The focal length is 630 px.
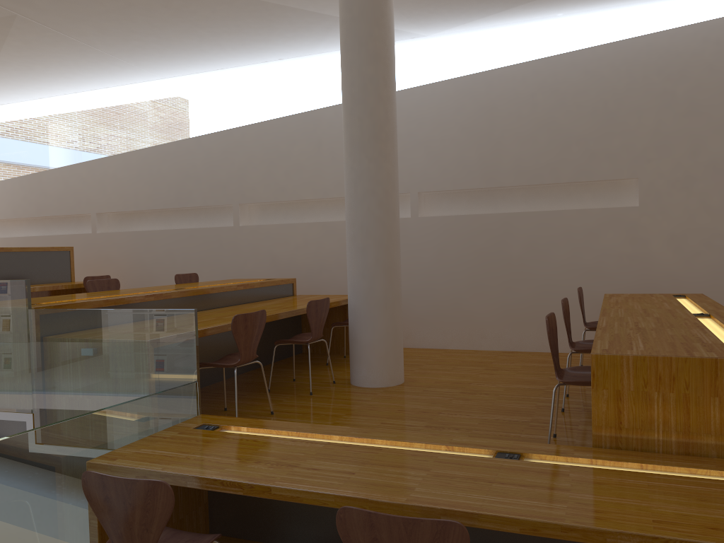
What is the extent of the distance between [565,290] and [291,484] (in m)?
4.46

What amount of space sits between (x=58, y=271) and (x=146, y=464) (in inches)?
215

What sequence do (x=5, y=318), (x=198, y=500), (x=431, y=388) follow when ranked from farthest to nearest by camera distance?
(x=431, y=388) → (x=5, y=318) → (x=198, y=500)

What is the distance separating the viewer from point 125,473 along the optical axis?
2.46m

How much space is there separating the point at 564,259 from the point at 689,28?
2.30 meters

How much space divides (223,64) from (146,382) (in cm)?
494

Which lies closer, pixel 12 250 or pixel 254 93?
pixel 12 250

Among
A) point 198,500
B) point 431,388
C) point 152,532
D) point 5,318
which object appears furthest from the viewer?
point 431,388

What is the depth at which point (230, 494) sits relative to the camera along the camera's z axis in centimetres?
315

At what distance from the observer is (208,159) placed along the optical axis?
296 inches

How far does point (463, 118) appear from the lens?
6350 mm

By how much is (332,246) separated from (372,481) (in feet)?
15.9

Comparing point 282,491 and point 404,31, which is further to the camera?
point 404,31

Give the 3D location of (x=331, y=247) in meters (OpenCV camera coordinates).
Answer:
(-0.34, -0.27, 6.96)

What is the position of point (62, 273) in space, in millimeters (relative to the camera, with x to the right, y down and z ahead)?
(-3464, 20, 7254)

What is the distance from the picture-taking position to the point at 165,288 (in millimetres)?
5292

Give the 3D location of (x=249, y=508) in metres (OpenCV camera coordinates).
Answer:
(-0.56, 1.17, 3.11)

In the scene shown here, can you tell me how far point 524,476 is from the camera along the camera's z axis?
87.9 inches

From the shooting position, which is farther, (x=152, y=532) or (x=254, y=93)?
(x=254, y=93)

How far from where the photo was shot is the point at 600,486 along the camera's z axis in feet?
6.93

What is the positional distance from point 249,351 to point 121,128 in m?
5.44

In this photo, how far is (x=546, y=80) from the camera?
6.03 metres

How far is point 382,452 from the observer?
99.8 inches
